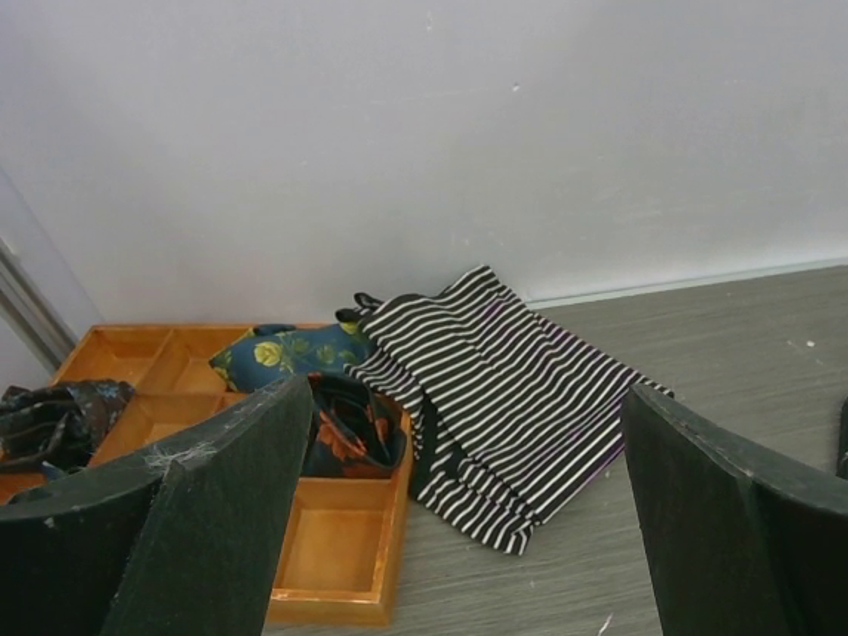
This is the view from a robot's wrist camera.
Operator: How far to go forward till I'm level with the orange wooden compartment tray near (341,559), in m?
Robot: 0.059 m
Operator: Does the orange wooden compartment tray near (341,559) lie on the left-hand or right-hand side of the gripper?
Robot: left
